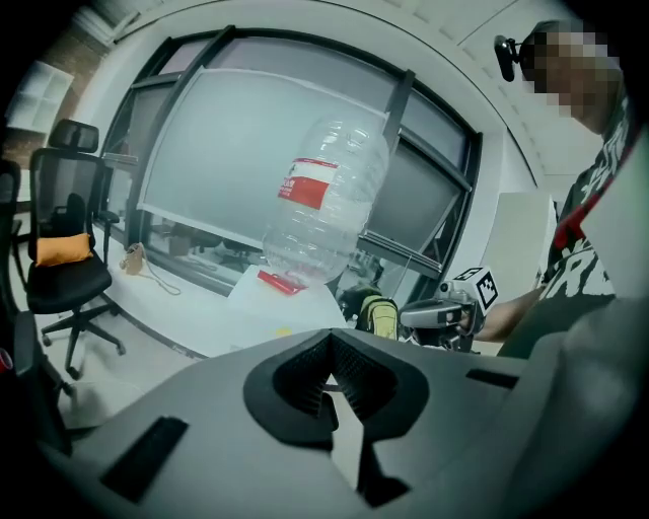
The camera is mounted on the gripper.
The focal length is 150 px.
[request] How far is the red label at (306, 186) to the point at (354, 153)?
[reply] 13.0 cm
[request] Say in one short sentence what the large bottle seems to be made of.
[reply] The large bottle seems to be made of clear plastic.
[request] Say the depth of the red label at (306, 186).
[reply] 30.0 cm
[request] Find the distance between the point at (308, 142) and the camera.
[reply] 31.0 cm
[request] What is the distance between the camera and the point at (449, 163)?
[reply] 90.8 cm
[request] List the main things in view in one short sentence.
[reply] There is a large clear bottle, office chairs, a window with blinds, a backpack, a person and a gripper.
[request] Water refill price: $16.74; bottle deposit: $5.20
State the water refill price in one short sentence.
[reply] The water refill price is $16.74.
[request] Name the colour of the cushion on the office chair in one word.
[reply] Orange
